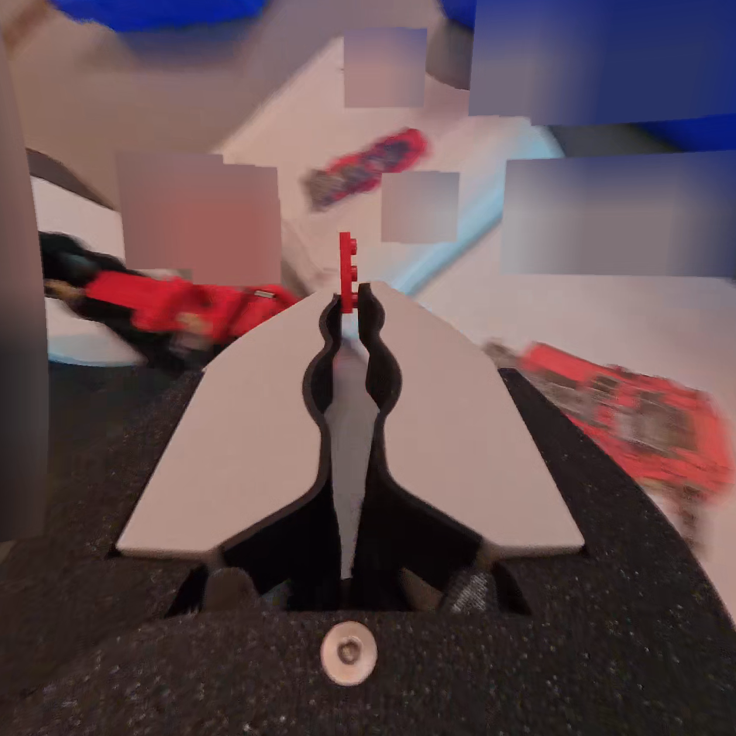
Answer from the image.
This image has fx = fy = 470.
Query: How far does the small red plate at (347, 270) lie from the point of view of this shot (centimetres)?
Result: It's roughly 13.4 cm from the lens.
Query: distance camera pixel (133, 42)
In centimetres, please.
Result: I'd say 39.9 cm.
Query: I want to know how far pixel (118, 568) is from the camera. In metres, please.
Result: Roughly 0.063 m.
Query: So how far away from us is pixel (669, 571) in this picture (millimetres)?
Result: Somewhere near 65 mm.
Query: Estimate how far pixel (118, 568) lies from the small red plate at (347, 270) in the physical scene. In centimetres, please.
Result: Roughly 9.3 cm in a straight line.
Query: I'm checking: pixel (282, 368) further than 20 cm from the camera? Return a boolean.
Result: False
